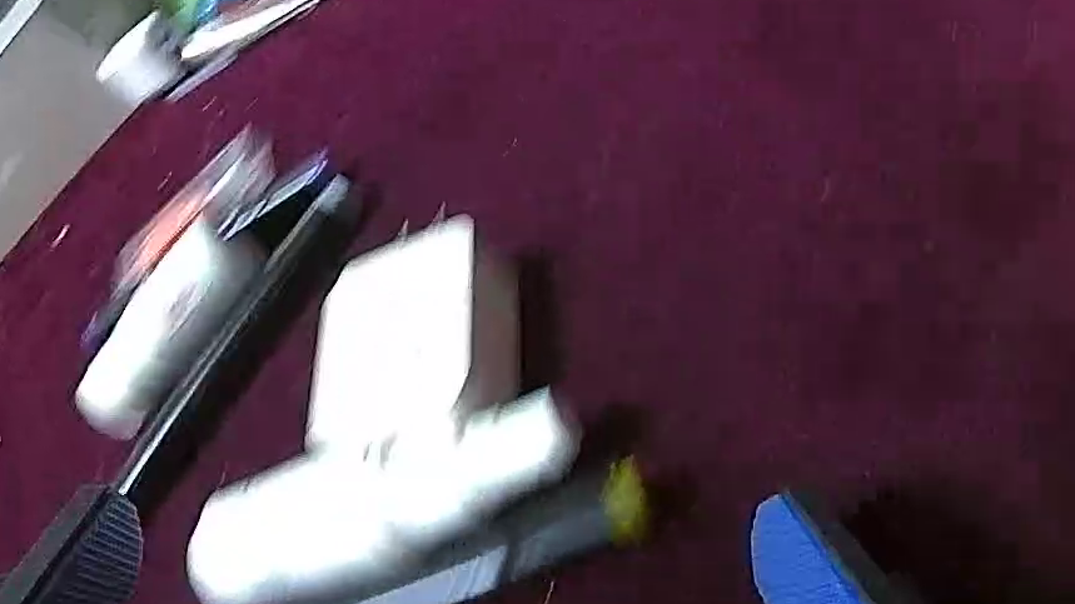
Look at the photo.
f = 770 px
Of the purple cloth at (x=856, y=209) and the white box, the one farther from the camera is the white box.
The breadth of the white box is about 5 centimeters.
